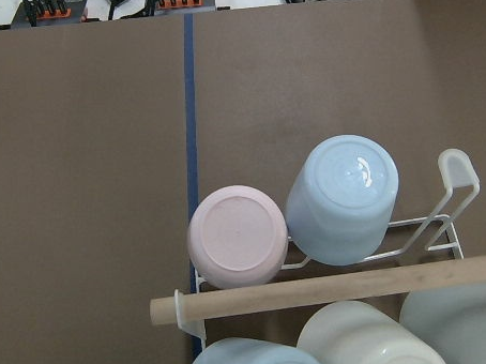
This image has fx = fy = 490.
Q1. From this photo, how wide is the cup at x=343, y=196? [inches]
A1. Approximately 2.5in.

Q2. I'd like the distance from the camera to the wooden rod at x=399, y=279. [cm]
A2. Approximately 26.2cm.

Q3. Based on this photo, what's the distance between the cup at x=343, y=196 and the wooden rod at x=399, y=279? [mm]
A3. Approximately 58mm.

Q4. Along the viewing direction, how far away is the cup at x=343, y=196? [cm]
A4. Approximately 29.7cm.

